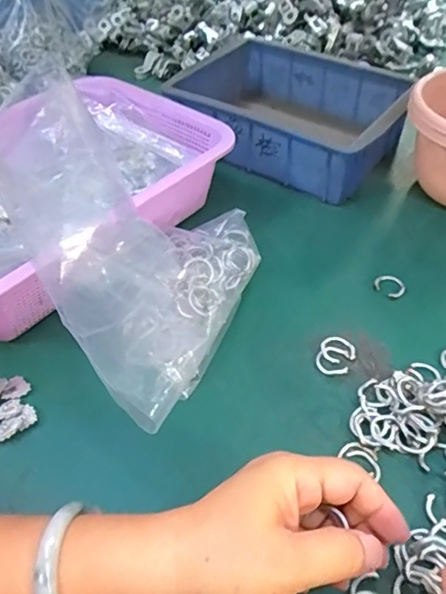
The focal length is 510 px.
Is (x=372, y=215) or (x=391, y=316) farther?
(x=372, y=215)

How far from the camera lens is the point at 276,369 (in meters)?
0.39

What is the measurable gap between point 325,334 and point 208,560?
226 mm

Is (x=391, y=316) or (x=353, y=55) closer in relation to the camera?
(x=391, y=316)

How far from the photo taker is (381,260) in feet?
1.53

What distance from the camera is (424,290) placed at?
436 millimetres

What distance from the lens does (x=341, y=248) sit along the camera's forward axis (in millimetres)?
479

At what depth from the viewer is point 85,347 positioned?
25.7 centimetres

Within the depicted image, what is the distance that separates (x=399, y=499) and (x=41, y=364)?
27.1 cm

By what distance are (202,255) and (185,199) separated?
0.07 m

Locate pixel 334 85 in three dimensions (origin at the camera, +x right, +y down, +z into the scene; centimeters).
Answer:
(13.5, -25.7, 61.4)

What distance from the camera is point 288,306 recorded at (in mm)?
427

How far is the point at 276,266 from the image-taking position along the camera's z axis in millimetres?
457

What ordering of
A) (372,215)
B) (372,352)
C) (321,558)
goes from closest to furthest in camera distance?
(321,558), (372,352), (372,215)

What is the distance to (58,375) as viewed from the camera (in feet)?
1.25

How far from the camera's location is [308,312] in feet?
1.39

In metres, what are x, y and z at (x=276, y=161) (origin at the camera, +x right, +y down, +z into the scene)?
(0.056, -0.143, 0.532)

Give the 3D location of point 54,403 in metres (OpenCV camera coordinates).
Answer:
(-0.122, 0.077, 0.368)

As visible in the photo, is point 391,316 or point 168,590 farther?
point 391,316

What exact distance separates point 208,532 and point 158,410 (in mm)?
66

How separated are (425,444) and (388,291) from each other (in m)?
0.14

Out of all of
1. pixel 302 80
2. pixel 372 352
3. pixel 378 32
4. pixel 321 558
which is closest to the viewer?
pixel 321 558

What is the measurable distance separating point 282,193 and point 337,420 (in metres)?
0.28
